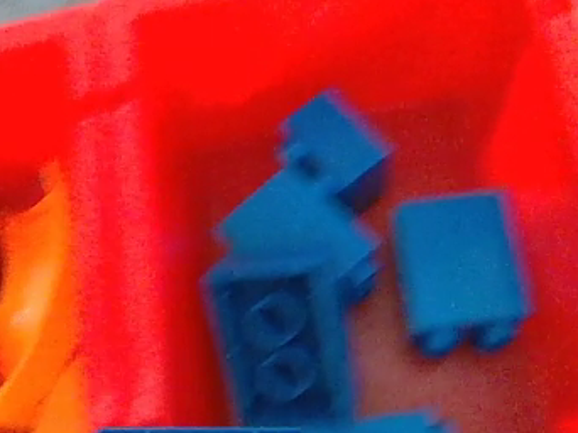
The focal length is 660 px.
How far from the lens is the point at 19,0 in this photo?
11.54 inches

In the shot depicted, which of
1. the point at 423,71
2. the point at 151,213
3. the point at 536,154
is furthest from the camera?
the point at 423,71

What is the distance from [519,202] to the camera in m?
0.203

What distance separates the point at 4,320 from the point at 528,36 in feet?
0.561

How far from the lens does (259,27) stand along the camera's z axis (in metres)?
0.196

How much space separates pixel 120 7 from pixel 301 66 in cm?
6.1

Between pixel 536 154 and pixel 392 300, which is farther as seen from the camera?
pixel 392 300

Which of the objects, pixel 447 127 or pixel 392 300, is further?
pixel 447 127

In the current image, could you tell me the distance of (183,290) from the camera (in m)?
0.178

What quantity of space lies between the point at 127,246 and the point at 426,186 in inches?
4.66

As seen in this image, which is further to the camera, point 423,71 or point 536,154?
point 423,71

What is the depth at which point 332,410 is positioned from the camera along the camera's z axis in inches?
7.24

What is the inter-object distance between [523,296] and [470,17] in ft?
0.264

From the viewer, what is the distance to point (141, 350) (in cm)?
14.8

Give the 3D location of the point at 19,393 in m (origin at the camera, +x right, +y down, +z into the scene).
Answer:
(-0.082, 0.054, 0.189)

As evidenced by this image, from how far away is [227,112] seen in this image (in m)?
0.235

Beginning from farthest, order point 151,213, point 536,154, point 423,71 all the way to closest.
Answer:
point 423,71, point 536,154, point 151,213

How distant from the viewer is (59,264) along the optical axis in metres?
0.198

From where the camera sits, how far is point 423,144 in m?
0.243

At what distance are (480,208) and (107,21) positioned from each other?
119mm

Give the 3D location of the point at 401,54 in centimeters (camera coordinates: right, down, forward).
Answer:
(3.5, -5.1, 21.8)

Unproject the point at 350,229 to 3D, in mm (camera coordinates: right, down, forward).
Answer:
(18, 4, 202)

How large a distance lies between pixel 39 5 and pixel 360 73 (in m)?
0.158
